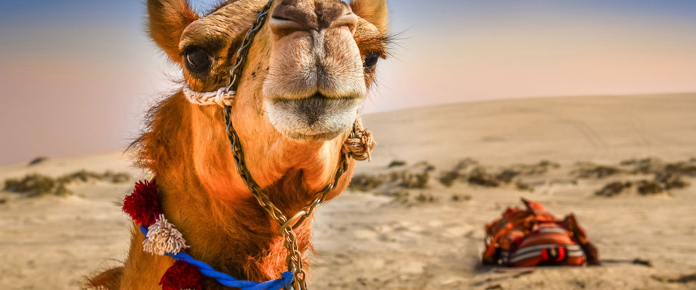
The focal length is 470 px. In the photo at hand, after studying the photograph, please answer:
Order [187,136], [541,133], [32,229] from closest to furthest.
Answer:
[187,136]
[32,229]
[541,133]

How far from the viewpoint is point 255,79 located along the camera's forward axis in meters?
1.55

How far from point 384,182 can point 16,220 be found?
11.7m

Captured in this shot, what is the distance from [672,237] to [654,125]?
34.3m

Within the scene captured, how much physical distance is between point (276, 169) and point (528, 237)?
5217mm

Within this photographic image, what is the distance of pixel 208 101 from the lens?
1.72 m

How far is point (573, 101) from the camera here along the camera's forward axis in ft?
182

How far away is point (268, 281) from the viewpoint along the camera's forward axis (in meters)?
1.88

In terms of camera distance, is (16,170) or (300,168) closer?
(300,168)

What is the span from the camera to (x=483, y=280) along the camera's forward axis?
5914 millimetres

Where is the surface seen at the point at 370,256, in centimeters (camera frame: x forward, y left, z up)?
(756, -36, -179)

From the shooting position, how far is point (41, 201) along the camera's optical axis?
13133mm

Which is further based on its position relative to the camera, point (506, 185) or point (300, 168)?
point (506, 185)

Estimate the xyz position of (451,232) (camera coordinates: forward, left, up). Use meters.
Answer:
(9.21, -2.02, -1.71)

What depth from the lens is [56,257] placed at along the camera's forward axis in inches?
301

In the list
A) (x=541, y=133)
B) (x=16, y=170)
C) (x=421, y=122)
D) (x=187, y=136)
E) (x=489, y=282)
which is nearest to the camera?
(x=187, y=136)

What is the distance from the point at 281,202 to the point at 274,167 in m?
0.30

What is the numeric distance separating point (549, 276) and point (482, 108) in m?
54.8

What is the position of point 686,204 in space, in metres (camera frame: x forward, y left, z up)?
(11.71, -8.42, -1.47)

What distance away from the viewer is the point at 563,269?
5.89 metres

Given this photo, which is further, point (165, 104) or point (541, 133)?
point (541, 133)

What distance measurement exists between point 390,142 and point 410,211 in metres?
30.7

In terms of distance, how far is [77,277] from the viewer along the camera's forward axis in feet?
21.5
